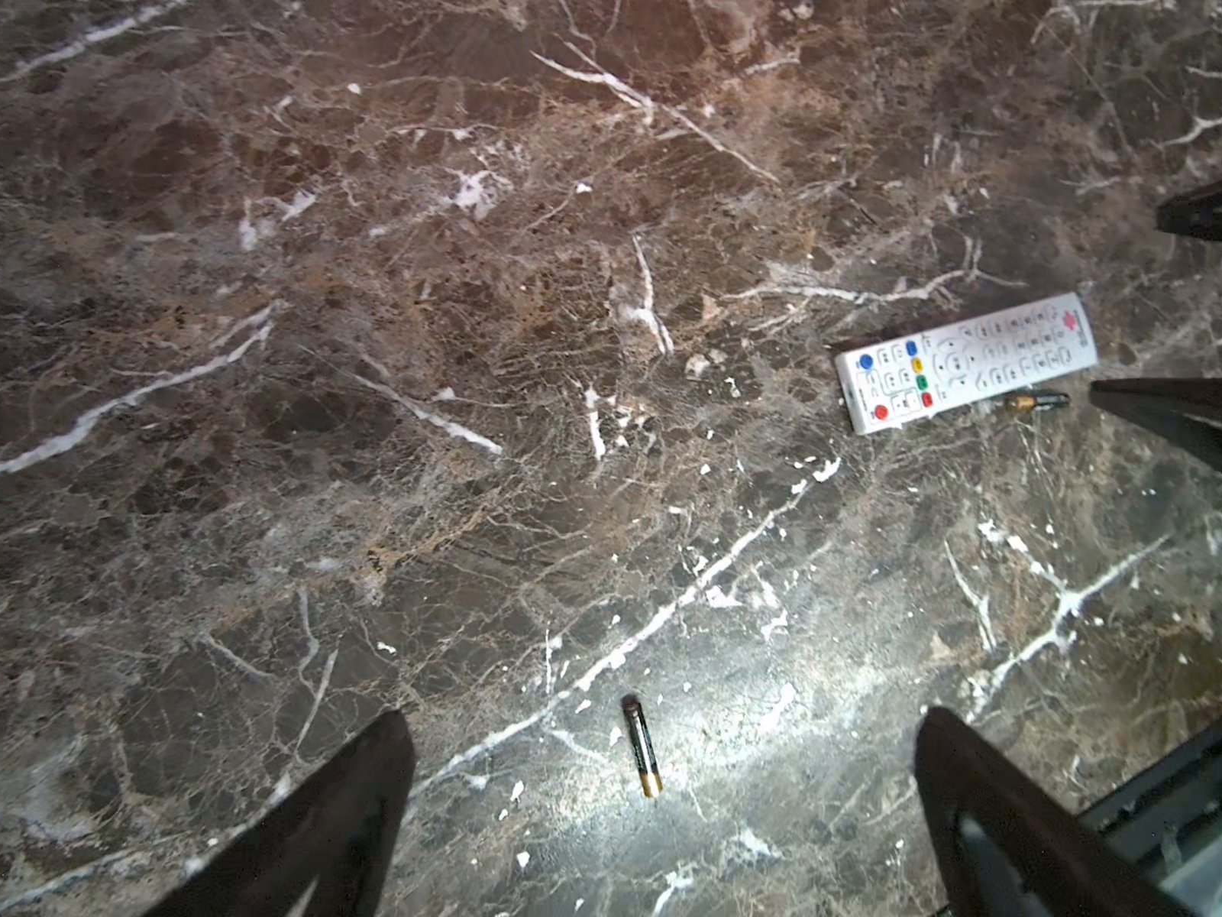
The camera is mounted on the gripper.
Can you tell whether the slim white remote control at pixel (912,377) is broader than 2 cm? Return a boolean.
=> true
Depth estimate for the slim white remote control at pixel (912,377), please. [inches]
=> 12.8 in
